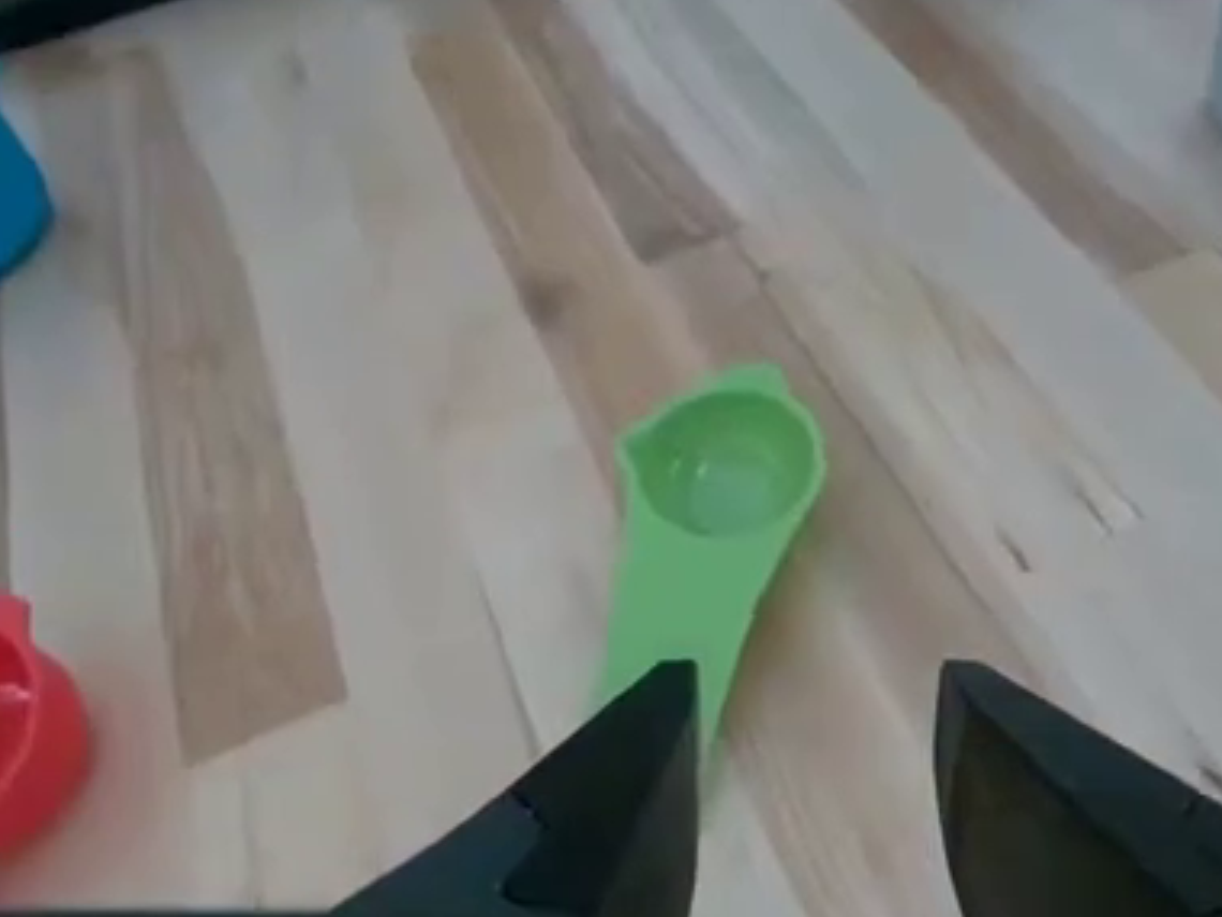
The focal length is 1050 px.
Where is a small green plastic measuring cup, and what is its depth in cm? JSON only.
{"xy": [721, 458], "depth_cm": 29.6}
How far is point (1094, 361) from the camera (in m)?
0.321
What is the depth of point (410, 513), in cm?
31.5
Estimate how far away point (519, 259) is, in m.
0.371
